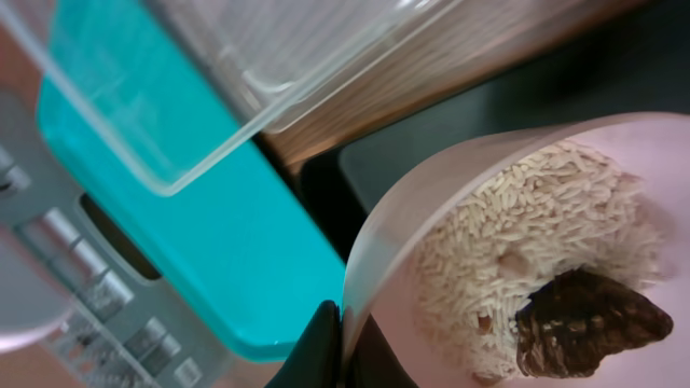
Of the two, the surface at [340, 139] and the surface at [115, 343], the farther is the surface at [115, 343].
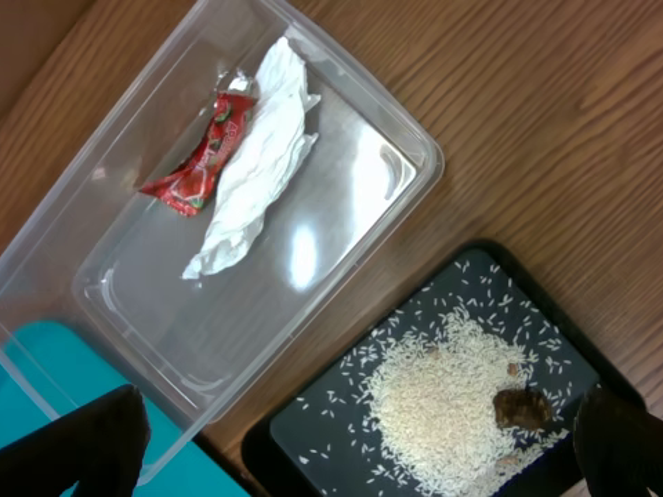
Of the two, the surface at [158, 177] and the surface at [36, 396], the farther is the surface at [158, 177].
